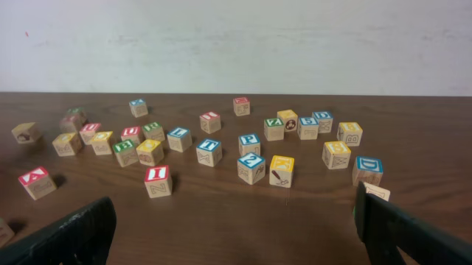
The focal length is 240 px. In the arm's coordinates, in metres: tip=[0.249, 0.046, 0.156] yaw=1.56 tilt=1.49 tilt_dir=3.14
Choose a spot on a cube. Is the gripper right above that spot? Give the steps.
Cube: pixel (37, 181)
Where the gripper would land: below the image
Error right in the image ≈ -0.287 m
Error up in the image ≈ 0.187 m
Image right, in the arm's axes = (cos(yaw), sin(yaw)) = (cos(1.56), sin(1.56)) = (0.011, 1.000)
Image up, in the arm's axes = (-sin(yaw), cos(yaw)) = (-1.000, 0.011)
Move = error right · image right + error up · image up = -0.287 · (0.011, 1.000) + 0.187 · (-1.000, 0.011) = (-0.190, -0.285) m
Target = tip + move = (0.249, 0.046) + (-0.190, -0.285) = (0.059, -0.239) m
Length of the move = √((-0.190)² + (-0.285)²) = 0.343 m
Lined up (within 0.02 m)? 0.343 ≥ 0.02, so no
